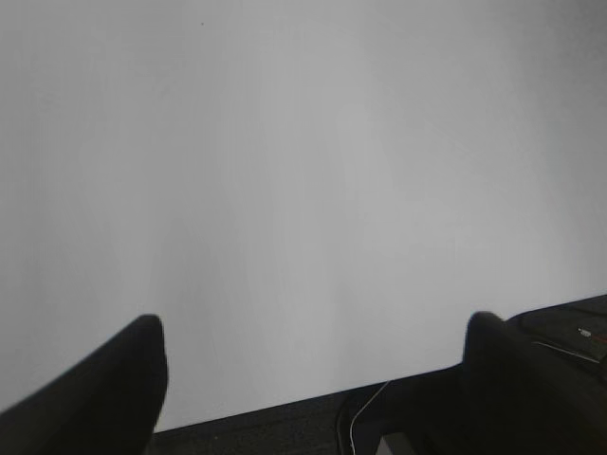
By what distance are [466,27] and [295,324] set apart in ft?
0.847

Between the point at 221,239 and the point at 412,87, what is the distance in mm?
182

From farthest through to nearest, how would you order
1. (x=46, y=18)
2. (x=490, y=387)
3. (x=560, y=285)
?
(x=46, y=18)
(x=560, y=285)
(x=490, y=387)

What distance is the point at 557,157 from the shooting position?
0.337 m

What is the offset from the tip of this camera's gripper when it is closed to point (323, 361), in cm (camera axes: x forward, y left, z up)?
(19.9, -1.1, -6.7)

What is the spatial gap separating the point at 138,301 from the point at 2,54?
232 mm

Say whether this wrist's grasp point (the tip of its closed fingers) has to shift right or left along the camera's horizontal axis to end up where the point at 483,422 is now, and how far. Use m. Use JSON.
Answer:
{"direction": "right", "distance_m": 0.039}

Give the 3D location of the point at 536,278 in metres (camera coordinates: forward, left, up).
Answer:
(0.322, -0.159, -0.045)

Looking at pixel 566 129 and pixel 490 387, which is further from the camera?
pixel 566 129

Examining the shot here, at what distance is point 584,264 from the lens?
1.057 ft

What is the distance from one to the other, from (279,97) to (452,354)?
22.3 centimetres

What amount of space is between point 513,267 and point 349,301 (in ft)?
0.379

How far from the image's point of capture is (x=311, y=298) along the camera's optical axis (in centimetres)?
32.7

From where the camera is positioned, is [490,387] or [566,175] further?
[566,175]

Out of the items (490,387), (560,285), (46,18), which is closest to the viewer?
(490,387)

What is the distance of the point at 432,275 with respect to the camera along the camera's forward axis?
326 mm

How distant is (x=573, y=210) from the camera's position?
1.080ft

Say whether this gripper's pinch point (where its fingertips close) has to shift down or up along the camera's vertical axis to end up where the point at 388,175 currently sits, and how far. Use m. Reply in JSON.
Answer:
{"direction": "up", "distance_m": 0.062}

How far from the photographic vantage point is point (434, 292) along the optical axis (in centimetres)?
32.4

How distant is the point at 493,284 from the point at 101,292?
0.905ft

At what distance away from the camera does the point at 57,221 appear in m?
0.347

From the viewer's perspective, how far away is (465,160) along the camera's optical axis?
1.115 feet

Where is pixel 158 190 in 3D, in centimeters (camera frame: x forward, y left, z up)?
(34.8, 10.8, 1.6)

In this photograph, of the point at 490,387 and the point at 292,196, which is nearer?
the point at 490,387

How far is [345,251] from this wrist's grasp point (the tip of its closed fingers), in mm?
214

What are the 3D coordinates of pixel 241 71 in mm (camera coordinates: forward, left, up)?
(362, 48, 109)

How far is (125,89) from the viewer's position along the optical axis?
365 mm
